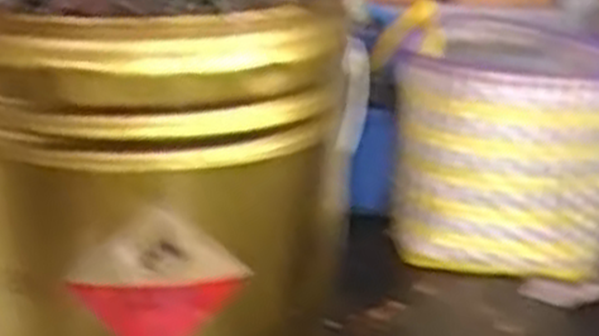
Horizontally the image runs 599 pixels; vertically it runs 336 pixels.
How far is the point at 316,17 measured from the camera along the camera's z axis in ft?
2.423

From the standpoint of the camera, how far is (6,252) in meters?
0.720

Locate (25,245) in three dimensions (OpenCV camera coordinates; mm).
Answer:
(-199, 56, 709)

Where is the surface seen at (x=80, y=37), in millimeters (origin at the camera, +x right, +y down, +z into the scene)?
(-146, -87, 657)

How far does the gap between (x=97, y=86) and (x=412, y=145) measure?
70.8 centimetres

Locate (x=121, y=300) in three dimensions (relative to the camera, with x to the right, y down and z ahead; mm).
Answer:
(-130, 97, 717)

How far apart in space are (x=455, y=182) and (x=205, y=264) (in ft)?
2.148

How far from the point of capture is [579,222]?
1.343 meters

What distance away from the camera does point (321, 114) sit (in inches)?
30.24

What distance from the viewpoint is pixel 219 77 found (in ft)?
2.281

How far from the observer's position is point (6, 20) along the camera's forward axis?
2.188ft

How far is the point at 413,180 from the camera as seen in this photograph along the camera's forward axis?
1341 mm

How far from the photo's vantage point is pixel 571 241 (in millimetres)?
1347

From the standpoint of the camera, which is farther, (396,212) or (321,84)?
(396,212)

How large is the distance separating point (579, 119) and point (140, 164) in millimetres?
746

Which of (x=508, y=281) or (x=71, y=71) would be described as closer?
(x=71, y=71)

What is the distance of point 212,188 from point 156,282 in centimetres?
8.0

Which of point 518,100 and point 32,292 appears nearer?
point 32,292

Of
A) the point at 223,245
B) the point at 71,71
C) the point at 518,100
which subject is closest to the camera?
the point at 71,71

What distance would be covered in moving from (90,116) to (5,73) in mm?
65

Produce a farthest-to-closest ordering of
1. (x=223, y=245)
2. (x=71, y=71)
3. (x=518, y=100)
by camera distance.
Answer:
(x=518, y=100), (x=223, y=245), (x=71, y=71)

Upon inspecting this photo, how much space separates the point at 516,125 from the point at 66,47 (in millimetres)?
756

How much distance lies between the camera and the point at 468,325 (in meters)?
1.229
